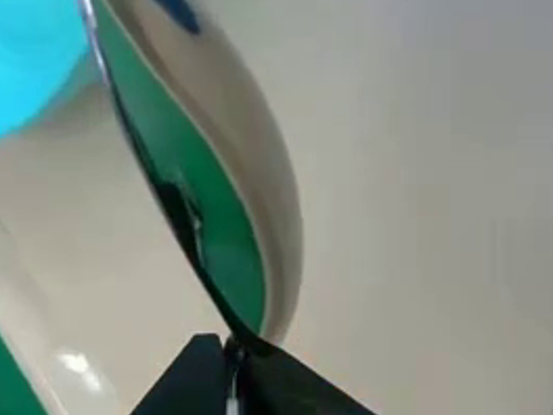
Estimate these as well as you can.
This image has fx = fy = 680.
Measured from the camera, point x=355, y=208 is 18.5 cm away.
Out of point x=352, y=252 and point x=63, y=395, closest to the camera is point x=352, y=252.
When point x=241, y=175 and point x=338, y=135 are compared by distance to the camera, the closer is point x=241, y=175.
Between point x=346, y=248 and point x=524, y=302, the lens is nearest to point x=524, y=302.
